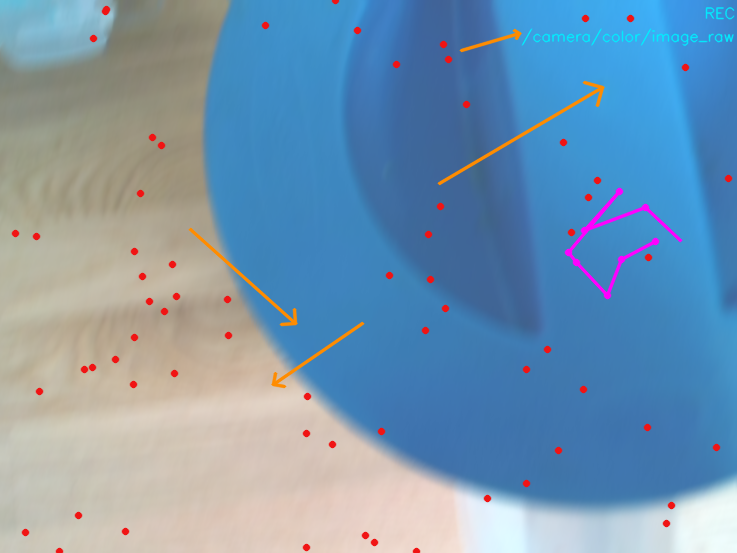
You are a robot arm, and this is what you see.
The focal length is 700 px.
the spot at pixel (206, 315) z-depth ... 35.5 centimeters.
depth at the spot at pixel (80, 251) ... 36.0 centimeters.
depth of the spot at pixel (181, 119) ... 36.8 centimeters.
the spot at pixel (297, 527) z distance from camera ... 34.0 centimeters.
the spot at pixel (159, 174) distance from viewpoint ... 36.4 centimeters.
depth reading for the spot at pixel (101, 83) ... 37.1 centimeters.
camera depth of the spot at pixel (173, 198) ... 36.3 centimeters.
